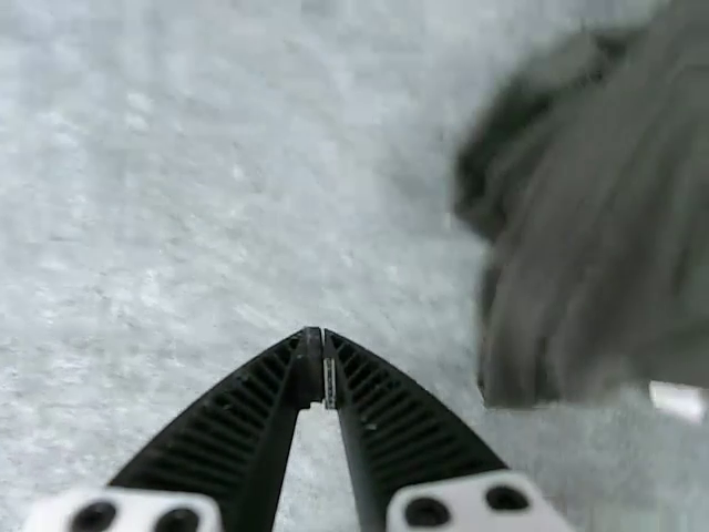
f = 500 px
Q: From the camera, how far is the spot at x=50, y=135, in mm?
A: Around 154 millimeters.
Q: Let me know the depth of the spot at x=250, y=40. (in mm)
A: 145 millimeters from the camera.
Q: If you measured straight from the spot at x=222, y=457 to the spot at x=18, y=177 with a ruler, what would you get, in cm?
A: About 12.4 centimeters.
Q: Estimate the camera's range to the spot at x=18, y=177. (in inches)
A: The depth is 6.2 inches.
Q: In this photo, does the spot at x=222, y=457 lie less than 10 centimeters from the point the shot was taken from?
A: yes
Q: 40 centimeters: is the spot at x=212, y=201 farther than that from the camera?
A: no
